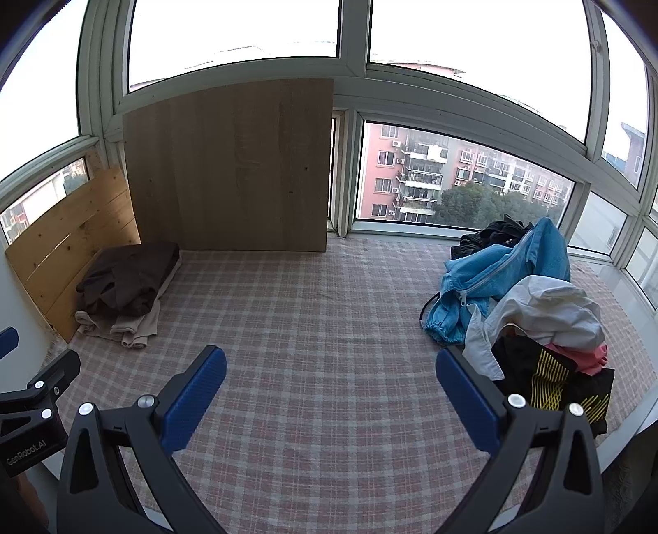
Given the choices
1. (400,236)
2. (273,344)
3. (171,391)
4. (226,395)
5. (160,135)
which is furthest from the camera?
(400,236)

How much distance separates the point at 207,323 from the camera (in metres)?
0.43

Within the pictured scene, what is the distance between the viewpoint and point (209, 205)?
55.1 cm

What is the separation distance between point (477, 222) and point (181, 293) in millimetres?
854

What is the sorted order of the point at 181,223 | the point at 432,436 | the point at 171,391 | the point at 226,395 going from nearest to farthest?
the point at 171,391 < the point at 432,436 < the point at 226,395 < the point at 181,223

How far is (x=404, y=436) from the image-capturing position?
0.29m

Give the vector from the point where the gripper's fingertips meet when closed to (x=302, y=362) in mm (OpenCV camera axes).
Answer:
(-43, 103, 254)

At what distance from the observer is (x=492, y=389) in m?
0.07

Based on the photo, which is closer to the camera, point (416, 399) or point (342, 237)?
point (416, 399)

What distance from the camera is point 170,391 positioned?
0.07 meters

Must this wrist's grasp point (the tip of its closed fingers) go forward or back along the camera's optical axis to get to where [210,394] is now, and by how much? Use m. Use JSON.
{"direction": "back", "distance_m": 0.041}

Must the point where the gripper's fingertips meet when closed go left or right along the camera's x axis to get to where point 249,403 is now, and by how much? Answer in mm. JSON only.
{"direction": "left", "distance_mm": 116}

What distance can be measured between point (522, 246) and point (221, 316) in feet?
2.19

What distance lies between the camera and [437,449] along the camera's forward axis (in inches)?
10.50

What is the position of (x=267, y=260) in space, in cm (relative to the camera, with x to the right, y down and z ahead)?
(-14.5, -3.3, 58.7)

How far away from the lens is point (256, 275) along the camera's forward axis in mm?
541

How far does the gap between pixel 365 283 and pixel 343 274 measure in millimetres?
55

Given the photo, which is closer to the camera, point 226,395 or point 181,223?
point 226,395

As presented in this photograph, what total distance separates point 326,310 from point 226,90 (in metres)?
0.52

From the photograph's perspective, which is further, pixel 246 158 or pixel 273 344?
pixel 246 158

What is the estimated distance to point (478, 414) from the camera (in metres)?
0.07

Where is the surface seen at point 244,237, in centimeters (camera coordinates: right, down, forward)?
(-20.7, -9.2, 59.9)

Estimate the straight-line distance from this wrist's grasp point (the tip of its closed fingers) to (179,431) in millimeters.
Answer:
86

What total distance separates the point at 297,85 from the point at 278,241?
0.37 metres

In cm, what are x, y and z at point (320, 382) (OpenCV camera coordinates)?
(-1.3, 16.2, 35.7)

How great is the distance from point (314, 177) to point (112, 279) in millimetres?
502

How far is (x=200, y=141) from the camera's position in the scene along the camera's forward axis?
18.36 inches
